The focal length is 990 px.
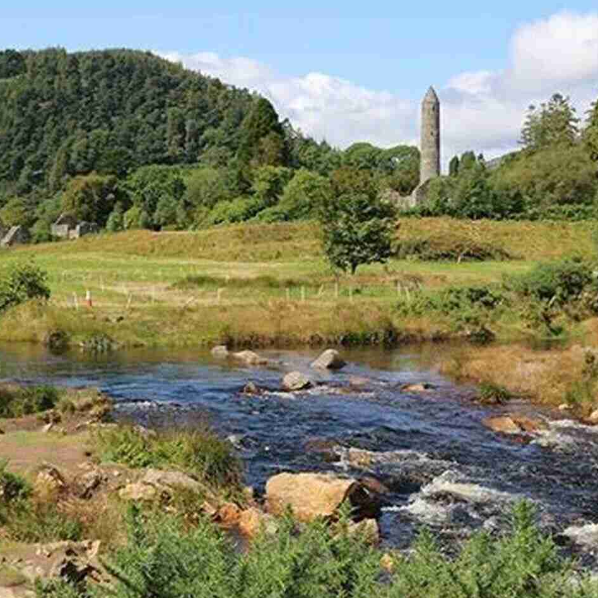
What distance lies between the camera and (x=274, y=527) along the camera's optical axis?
1519 cm

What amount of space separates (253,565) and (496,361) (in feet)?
98.1

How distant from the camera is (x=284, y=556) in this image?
682cm

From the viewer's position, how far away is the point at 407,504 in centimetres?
1936

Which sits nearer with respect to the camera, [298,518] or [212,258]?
[298,518]

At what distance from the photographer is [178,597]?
6519 mm

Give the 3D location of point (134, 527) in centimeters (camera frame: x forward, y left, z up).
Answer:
(688, 114, -158)

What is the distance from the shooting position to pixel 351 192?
5829 centimetres

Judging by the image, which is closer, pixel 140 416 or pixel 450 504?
pixel 450 504

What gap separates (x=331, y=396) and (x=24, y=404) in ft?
32.6

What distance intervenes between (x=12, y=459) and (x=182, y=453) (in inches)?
128

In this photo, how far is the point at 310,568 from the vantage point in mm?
7120

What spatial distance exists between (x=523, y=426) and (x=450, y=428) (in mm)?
1965

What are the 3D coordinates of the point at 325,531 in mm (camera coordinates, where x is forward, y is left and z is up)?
(8264, -225, -1943)

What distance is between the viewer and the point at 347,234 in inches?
2264

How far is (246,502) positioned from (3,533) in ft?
15.9

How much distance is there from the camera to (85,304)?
47.7m

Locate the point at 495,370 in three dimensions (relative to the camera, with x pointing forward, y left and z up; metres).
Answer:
(34.74, -6.96, -2.54)

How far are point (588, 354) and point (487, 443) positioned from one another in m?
8.89

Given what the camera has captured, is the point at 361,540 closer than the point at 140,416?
Yes

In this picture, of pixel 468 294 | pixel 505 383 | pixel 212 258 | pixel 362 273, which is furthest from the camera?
pixel 212 258

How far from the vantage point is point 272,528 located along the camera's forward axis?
15.2m

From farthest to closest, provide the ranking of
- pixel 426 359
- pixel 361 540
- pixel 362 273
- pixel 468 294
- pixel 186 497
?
pixel 362 273 > pixel 468 294 > pixel 426 359 > pixel 186 497 > pixel 361 540
